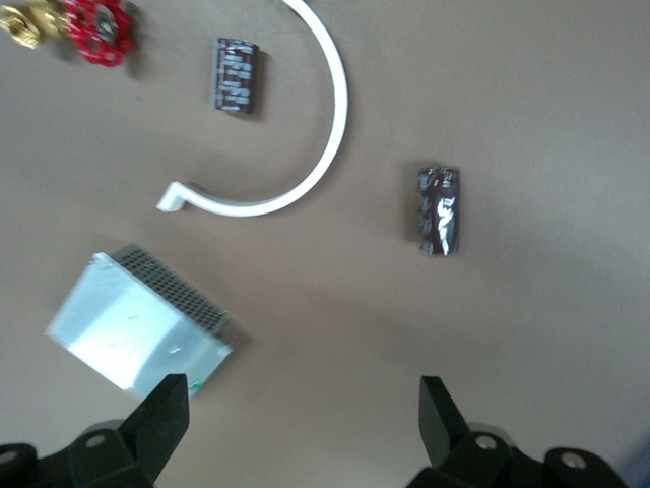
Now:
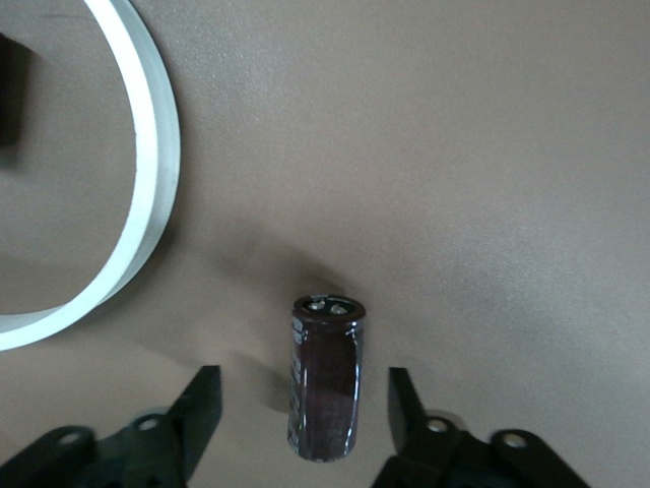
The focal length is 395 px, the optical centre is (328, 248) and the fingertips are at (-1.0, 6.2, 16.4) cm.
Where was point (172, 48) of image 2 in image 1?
[339, 37]
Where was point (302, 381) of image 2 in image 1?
[428, 209]
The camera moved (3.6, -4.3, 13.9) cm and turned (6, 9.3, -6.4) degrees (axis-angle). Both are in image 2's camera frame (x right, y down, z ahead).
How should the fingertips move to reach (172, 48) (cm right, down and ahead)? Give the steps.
In image 1: (339, 37)
Lens distortion: small
Corrected for the turn = (339, 37) rotated by (-6, -9.3, 6.4) degrees = (296, 86)
Parallax in x = 296 − 172 = 124 px
Pixels from centre = 296 − 328 = -32 px
Depth = (focal length × move right − pixels from centre × move ahead) / parallax = (395 × 3.6 − (-32) × 13.9) / 124 = (1422 − (-444.8)) / 124 = 1866.8 / 124 = 15.1 cm
Right of the camera = (x − centre x) × depth / focal length = (172 − 328) × 15.1 / 395 = -6.0 cm
Down from the camera = (y − centre y) × depth / focal length = (48 − 248) × 15.1 / 395 = -7.6 cm
From the fingertips = (right, down, depth) − fingertips = (-6.0, -7.6, 15.1) − (-1.0, 6.2, 16.4) = (-5.0, -13.8, -1.3) cm
Between the fingers? no
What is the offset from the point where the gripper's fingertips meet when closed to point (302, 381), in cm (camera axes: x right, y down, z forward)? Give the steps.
In image 1: (428, 209)
Lens distortion: small
Corrected for the turn = (428, 209) rotated by (-6, -9.3, 6.4) degrees = (363, 259)
Parallax in y = 259 − 381 = -122 px
Pixels from centre = 259 − 248 = 11 px
Depth = (focal length × move down − pixels from centre × move ahead) / parallax = (395 × (-4.3) − 11 × 13.9) / (-122) = (-1698.5 − 152.9) / (-122) = -1851.4 / (-122) = 15.2 cm
Right of the camera = (x − centre x) × depth / focal length = (302 − 328) × 15.2 / 395 = -1.0 cm
Down from the camera = (y − centre y) × depth / focal length = (381 − 248) × 15.2 / 395 = 5.1 cm
From the fingertips = (right, down, depth) − fingertips = (-1.0, 5.1, 15.2) − (-1.0, 6.2, 16.4) = (0.0, -1.1, -1.2) cm
Between the fingers? maybe
